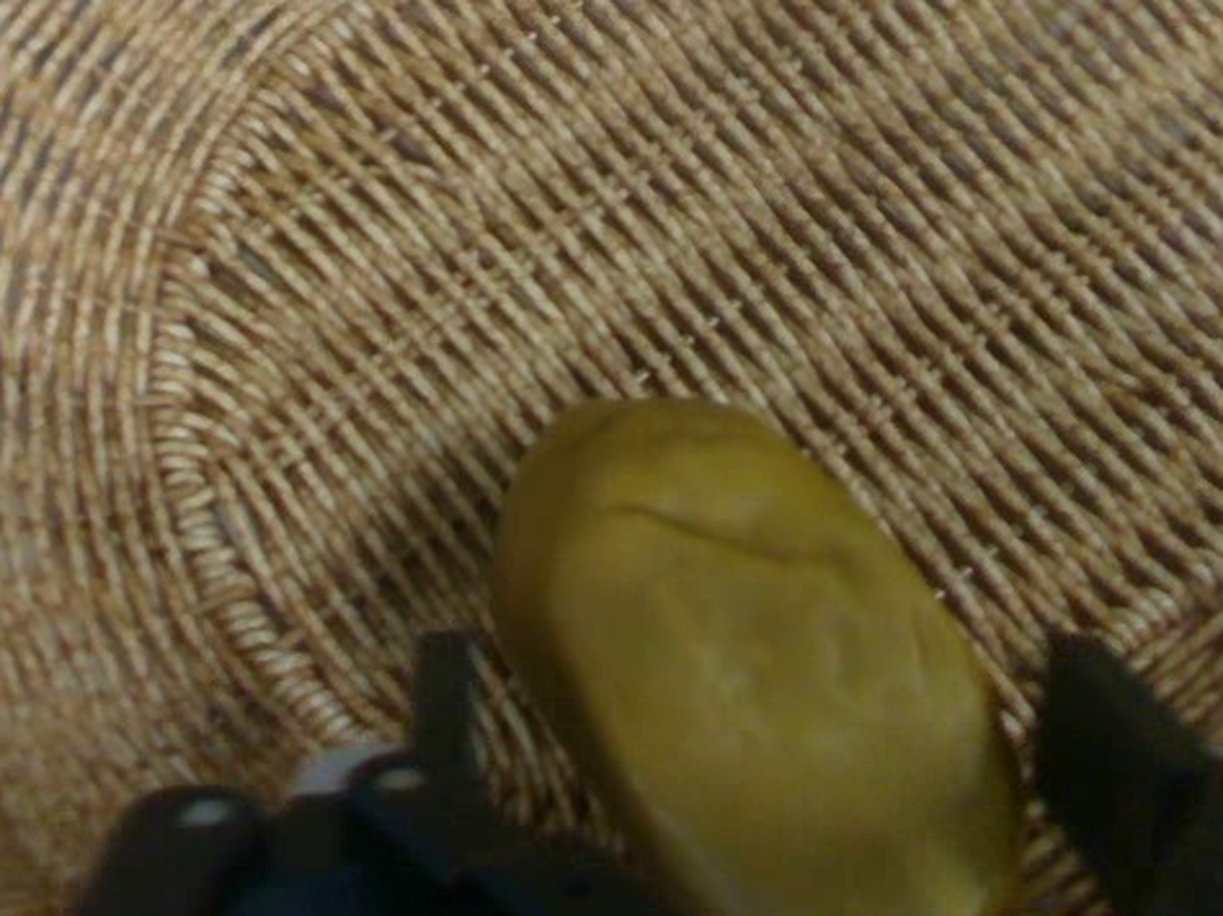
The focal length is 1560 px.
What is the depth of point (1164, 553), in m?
0.245
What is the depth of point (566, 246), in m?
0.267
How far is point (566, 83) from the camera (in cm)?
27.6
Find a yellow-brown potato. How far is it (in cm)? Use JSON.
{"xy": [752, 674], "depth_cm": 18.7}
